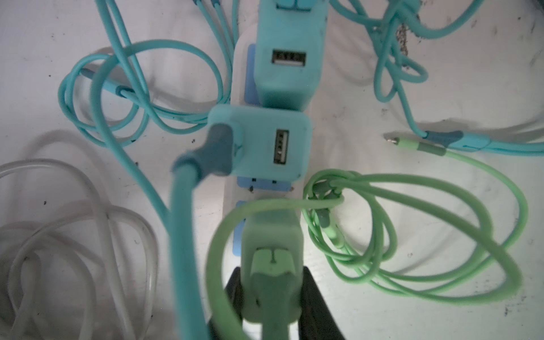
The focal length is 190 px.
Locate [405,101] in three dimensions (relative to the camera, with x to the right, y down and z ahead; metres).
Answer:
(0.092, -0.043, 0.131)

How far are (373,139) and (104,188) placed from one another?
0.640ft

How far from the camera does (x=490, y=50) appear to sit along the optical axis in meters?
0.130

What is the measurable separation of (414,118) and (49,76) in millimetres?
254

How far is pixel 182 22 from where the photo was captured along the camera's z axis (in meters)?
0.128

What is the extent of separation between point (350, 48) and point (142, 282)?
21.9 cm

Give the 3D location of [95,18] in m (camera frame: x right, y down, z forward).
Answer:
(-0.118, -0.093, 0.127)

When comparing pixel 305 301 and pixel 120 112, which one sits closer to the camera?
pixel 305 301

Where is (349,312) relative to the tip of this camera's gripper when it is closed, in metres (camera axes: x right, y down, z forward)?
(0.061, 0.055, 0.053)

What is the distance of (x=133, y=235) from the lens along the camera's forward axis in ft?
0.461

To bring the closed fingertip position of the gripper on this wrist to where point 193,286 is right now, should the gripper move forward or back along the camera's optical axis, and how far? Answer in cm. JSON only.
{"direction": "back", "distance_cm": 5.6}

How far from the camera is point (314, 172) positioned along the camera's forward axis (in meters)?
0.137

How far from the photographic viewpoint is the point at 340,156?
0.447ft

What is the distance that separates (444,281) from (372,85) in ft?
0.487

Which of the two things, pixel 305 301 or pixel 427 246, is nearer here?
pixel 305 301

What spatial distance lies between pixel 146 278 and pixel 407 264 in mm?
197

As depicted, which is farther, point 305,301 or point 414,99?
point 414,99

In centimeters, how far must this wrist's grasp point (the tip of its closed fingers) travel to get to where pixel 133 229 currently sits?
11.0

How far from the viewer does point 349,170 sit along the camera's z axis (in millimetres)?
137

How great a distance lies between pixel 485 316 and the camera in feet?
0.483

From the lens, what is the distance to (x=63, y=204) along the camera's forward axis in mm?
138

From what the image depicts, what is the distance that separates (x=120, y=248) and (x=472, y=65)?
0.279m

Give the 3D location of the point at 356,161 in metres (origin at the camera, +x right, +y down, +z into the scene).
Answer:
(0.061, -0.004, 0.136)

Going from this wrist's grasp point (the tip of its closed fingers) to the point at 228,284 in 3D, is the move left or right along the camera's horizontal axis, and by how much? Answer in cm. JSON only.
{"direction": "left", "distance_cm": 1.7}

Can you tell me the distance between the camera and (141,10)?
0.416ft
